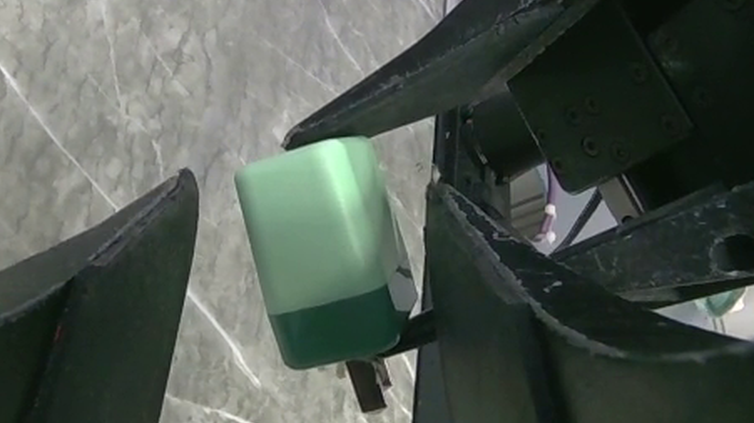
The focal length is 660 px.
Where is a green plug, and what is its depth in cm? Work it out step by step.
Position in the image: (323, 246)
Edges: (301, 148), (357, 358)
Size in pixels = sqrt((357 - 301)**2 + (358 - 148)**2) = 217 px
True size ~ 4.4 cm
Distance from the camera = focal length * true size / size in pixels = 660 * 4.4 / 217 = 13.4 cm
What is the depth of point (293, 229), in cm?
13.4
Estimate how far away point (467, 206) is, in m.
0.126
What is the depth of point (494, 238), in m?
0.107
